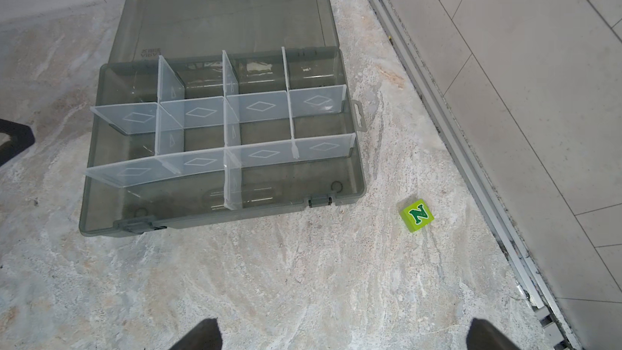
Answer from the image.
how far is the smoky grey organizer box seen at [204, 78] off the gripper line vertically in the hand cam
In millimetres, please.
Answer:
Up: 55 mm
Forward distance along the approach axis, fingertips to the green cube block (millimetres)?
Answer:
204 mm
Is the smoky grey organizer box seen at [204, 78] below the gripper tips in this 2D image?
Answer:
No
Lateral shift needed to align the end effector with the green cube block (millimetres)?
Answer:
Right: 95 mm
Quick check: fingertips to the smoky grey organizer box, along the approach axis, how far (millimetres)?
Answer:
336 mm
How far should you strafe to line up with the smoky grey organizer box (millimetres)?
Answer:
Left: 195 mm
